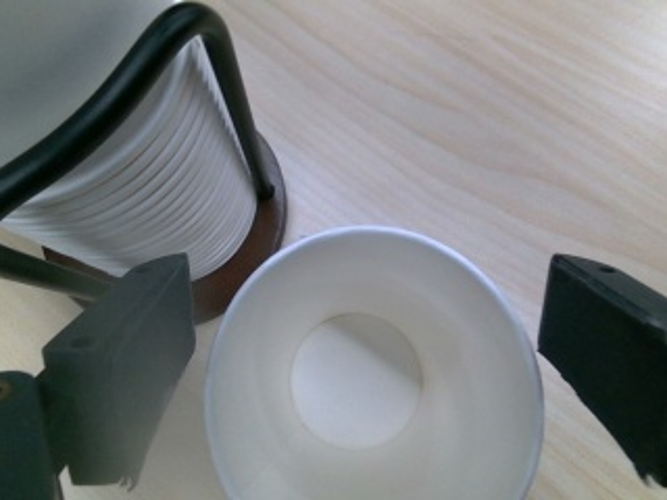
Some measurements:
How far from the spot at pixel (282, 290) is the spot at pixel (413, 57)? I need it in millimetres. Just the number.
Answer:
152
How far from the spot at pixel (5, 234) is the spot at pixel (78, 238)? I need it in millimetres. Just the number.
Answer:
120
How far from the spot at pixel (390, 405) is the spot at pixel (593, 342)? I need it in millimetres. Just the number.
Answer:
114
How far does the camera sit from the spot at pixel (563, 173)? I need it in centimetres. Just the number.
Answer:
20.9
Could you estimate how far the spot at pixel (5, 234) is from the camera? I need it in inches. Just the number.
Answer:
8.0
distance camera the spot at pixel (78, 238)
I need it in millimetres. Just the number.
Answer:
116
